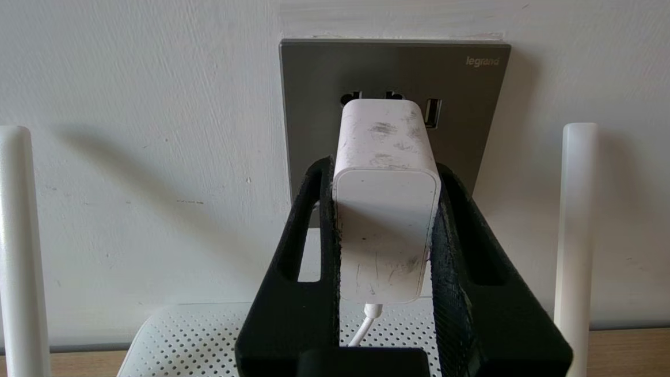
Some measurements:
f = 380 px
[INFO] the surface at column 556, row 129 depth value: 17.3 centimeters.
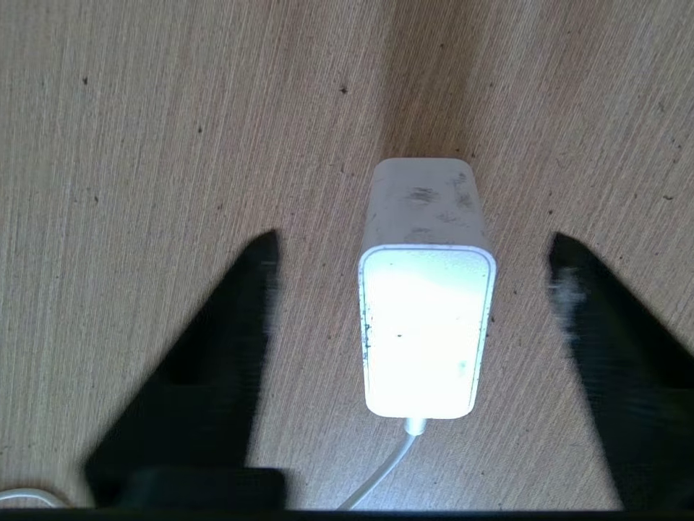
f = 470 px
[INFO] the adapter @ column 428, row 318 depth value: 10.3 centimeters.
